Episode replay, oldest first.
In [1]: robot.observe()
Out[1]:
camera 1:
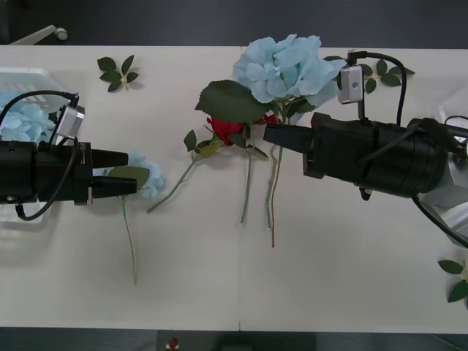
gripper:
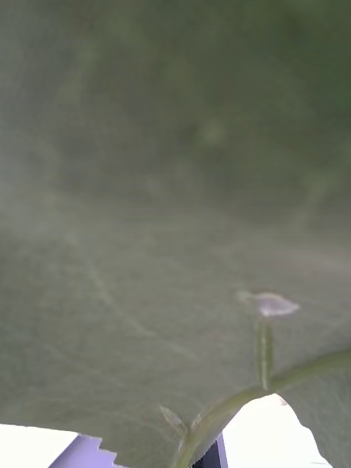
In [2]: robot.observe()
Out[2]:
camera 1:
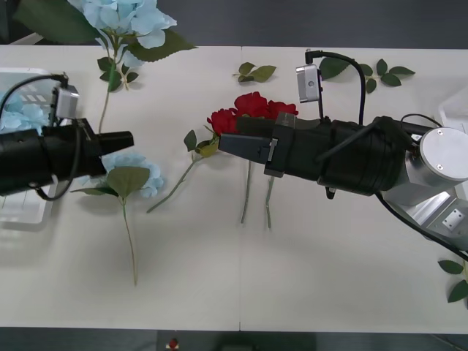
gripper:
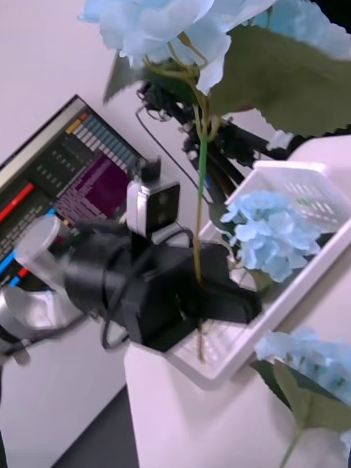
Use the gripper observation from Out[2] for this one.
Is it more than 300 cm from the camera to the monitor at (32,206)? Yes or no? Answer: no
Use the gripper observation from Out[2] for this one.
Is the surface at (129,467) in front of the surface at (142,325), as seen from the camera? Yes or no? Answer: no
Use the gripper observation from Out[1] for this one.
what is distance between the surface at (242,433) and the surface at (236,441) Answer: ~1.3 cm
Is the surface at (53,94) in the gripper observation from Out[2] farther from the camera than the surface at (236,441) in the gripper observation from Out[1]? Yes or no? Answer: yes
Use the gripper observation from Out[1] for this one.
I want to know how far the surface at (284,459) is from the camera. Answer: ~44.1 cm
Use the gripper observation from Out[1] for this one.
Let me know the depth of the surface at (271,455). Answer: ~45.8 cm
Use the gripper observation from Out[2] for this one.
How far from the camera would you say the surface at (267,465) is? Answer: ~44.9 cm
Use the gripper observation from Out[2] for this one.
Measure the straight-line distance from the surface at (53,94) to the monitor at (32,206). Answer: ~68.2 cm
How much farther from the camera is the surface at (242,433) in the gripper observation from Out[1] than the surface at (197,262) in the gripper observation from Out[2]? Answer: 20.1 cm
